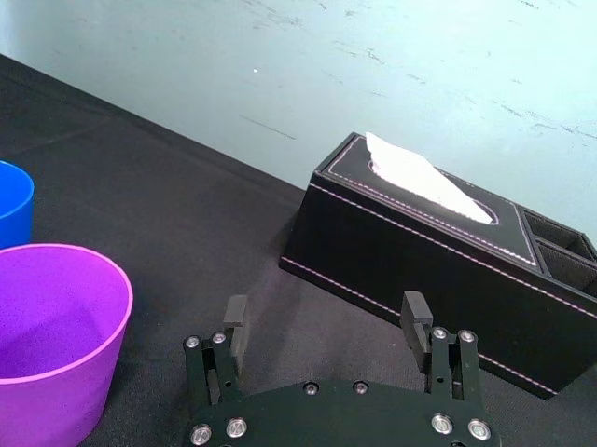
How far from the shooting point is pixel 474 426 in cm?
10.9

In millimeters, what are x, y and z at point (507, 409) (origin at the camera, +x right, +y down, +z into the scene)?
(151, 132, 267)

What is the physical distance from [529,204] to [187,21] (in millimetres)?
678

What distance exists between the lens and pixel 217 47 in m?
0.659

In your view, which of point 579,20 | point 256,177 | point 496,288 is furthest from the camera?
point 579,20

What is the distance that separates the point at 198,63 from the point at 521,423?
2.340 feet

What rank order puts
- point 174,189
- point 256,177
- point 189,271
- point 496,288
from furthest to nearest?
point 256,177
point 174,189
point 189,271
point 496,288

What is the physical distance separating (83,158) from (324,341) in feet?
0.945

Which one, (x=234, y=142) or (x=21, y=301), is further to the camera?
(x=234, y=142)

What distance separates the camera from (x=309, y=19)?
0.588 m

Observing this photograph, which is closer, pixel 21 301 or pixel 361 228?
pixel 21 301

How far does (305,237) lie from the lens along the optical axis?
0.292m

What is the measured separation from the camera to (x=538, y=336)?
10.26 inches

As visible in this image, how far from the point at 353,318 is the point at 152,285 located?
15.4 centimetres

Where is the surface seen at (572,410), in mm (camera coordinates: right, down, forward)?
(212, 142, 286)

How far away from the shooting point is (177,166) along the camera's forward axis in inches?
15.63

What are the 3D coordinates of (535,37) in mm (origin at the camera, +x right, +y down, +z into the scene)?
(327, -269, 509)

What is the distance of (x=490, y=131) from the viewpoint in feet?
1.900

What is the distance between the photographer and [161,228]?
0.310m

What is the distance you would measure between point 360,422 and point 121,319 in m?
0.105

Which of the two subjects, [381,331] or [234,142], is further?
[234,142]

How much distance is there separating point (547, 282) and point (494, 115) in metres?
0.413

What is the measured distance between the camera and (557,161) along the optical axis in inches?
22.40
